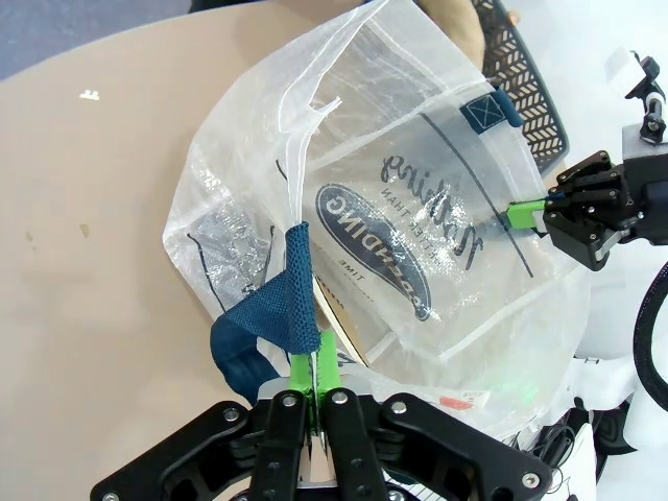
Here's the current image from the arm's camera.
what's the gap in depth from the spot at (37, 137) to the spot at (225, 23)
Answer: Roughly 10.4 cm
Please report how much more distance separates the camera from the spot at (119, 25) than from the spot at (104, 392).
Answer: Roughly 78.8 cm
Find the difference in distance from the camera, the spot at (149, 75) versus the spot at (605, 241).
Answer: Roughly 11.9 cm
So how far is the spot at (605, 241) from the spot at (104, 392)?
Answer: Roughly 44.9 cm
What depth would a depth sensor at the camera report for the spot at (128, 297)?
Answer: Roughly 32.6 cm
